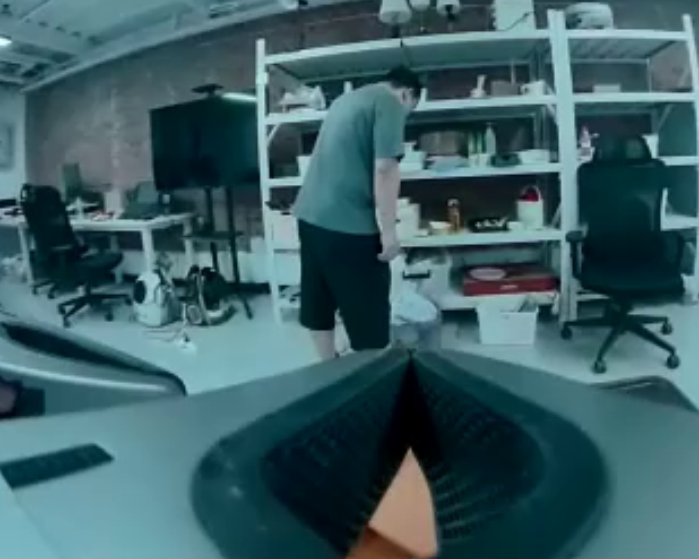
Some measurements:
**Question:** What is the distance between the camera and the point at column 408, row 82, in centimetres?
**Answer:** The camera is 129.8 cm from the point at column 408, row 82.

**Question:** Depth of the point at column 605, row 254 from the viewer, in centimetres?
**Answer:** Roughly 161.1 cm from the viewpoint.

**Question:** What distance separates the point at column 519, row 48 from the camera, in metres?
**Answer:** Around 1.669 m.

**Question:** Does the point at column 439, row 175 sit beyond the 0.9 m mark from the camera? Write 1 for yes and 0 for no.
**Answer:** 1

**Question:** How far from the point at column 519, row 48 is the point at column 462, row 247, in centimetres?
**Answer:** Roughly 151.6 cm.

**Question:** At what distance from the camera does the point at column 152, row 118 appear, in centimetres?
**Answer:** Maybe 256.1 cm.

